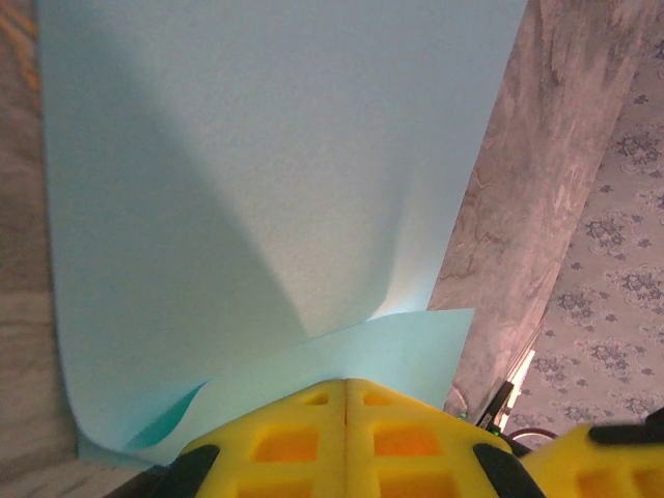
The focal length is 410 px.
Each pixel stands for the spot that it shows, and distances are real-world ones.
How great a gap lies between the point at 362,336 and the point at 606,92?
0.323 metres

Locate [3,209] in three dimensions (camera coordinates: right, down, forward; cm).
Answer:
(-2.9, -0.4, 3.5)

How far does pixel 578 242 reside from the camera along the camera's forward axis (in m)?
0.588

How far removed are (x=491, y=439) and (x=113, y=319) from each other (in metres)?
0.058

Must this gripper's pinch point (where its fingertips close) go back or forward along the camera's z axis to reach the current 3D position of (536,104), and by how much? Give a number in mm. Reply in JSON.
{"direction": "forward", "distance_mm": 69}

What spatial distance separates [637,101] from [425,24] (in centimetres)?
58.7

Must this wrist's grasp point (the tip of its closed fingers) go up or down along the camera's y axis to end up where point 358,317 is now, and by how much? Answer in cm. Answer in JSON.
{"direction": "up", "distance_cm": 1.9}

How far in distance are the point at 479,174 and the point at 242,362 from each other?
10.2 centimetres

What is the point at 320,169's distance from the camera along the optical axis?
2.64 inches

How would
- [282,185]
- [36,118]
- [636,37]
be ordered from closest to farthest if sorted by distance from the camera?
[36,118]
[282,185]
[636,37]

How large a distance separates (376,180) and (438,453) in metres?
0.050

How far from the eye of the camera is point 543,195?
0.798 feet

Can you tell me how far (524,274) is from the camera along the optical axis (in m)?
0.289

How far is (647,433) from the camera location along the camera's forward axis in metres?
0.102

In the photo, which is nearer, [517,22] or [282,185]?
[282,185]

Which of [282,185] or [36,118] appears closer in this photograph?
[36,118]

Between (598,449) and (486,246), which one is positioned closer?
(598,449)

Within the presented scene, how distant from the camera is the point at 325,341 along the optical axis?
0.284 feet

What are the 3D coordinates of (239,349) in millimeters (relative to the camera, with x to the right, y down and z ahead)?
(-16, 16, 66)

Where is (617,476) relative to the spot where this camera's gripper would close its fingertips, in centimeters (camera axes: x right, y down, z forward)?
(6.5, 1.9, 0.3)

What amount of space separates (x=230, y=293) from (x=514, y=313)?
11.93 inches

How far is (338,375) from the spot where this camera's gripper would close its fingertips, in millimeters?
6

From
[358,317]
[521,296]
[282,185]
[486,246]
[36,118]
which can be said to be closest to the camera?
[36,118]

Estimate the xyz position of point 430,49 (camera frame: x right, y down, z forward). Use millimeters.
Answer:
(19, -40, 82)

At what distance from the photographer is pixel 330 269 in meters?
0.080

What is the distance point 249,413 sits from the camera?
2.87 inches

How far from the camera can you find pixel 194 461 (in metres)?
0.059
